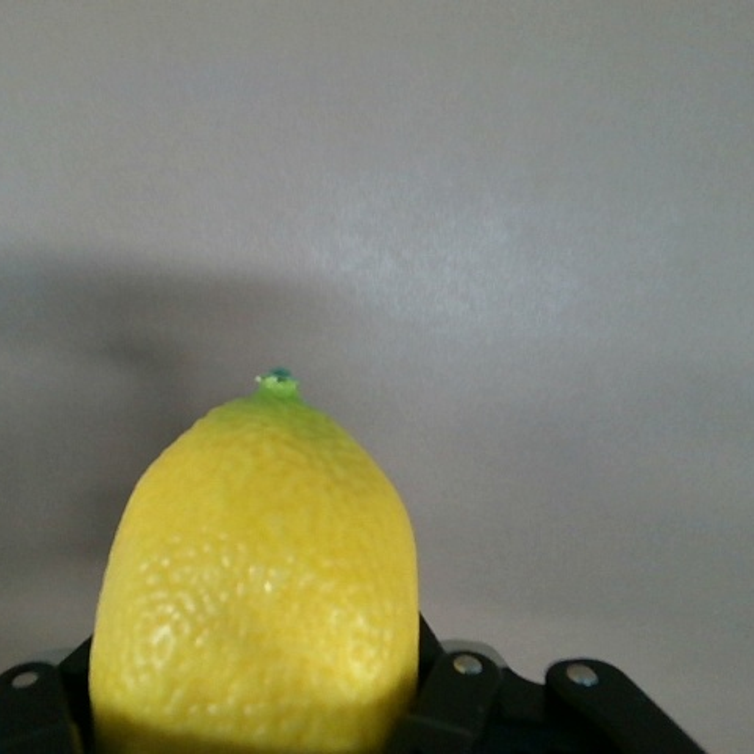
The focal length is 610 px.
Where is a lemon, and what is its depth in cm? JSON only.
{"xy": [258, 605], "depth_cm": 9.1}
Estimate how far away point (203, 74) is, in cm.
23.0
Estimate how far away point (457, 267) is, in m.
0.242
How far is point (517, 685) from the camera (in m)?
0.107
